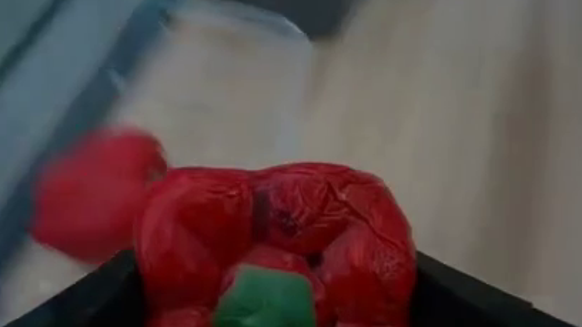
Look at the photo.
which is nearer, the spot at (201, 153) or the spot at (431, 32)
the spot at (201, 153)

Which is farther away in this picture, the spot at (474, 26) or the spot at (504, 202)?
the spot at (474, 26)

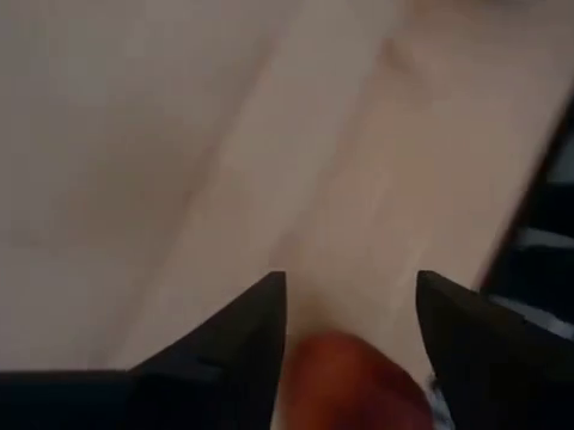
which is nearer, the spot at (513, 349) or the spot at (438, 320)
the spot at (513, 349)

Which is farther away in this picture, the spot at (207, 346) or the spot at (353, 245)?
the spot at (353, 245)

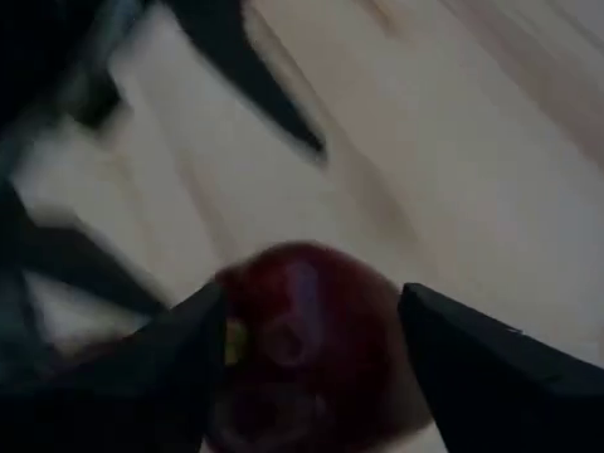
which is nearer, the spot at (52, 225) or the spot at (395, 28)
the spot at (52, 225)

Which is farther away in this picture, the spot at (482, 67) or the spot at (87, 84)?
the spot at (482, 67)

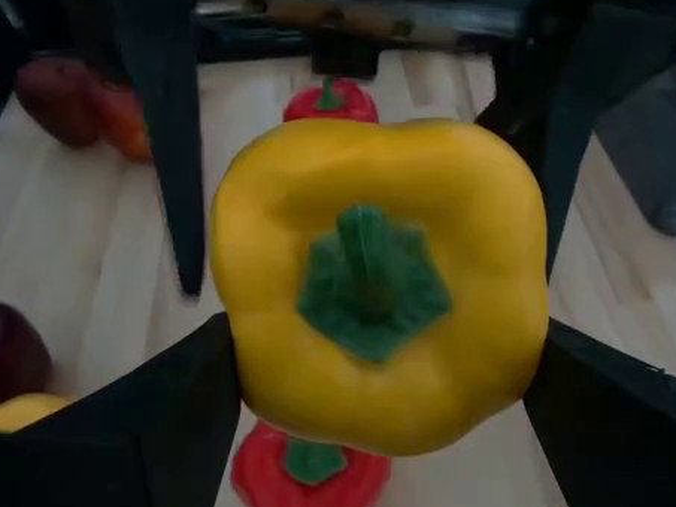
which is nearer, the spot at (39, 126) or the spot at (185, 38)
the spot at (185, 38)

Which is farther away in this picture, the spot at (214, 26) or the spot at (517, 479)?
the spot at (214, 26)

